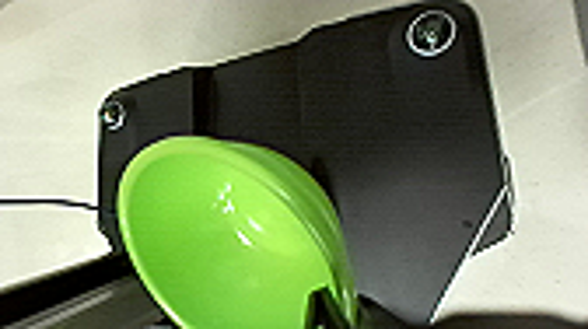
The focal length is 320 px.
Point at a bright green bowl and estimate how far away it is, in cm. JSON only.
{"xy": [218, 236], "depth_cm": 18.4}
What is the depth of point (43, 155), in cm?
110.6
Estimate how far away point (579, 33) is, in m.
0.564
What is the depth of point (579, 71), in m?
0.565
